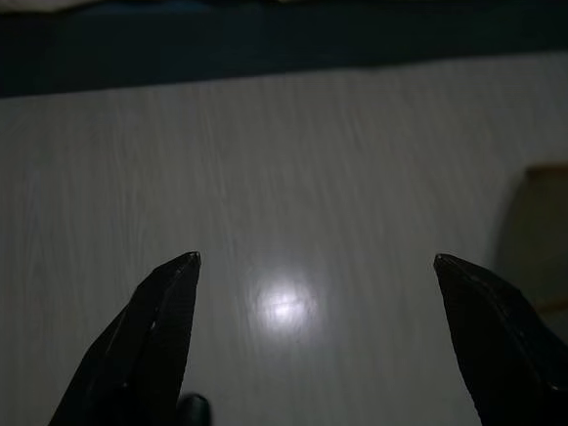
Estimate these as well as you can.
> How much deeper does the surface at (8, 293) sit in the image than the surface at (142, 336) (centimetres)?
62.6cm
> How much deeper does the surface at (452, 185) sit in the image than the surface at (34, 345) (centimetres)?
20.4cm
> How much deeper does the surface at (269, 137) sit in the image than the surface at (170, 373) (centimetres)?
77.0cm
